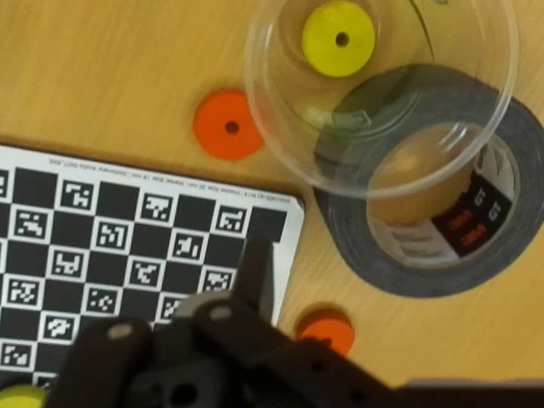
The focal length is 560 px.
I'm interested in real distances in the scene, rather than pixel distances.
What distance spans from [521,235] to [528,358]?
15.3 centimetres

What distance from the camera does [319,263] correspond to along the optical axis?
1.123 ft

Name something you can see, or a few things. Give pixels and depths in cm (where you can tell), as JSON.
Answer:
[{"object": "yellow ring", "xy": [338, 39]}, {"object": "clear cup", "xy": [463, 14]}, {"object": "black tape roll", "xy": [533, 168], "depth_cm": 27.3}]

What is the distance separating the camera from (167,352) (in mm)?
114

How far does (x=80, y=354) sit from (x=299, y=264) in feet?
0.793

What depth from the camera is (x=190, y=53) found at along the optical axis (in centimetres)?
28.2

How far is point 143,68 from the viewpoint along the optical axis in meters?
0.283

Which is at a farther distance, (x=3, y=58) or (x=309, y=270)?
(x=309, y=270)

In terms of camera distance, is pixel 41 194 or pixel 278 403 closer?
pixel 278 403

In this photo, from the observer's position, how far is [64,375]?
0.328ft

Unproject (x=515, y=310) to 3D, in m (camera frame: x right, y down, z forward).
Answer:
(0.167, 0.073, 0.377)

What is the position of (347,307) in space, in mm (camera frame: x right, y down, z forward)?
(48, 66, 359)

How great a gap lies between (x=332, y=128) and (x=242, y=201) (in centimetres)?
7.9

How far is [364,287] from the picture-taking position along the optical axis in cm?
35.4

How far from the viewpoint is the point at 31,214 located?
29.9 centimetres

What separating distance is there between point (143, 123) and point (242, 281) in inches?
7.19

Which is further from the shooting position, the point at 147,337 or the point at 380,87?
the point at 380,87

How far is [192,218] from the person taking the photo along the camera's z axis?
0.310 m
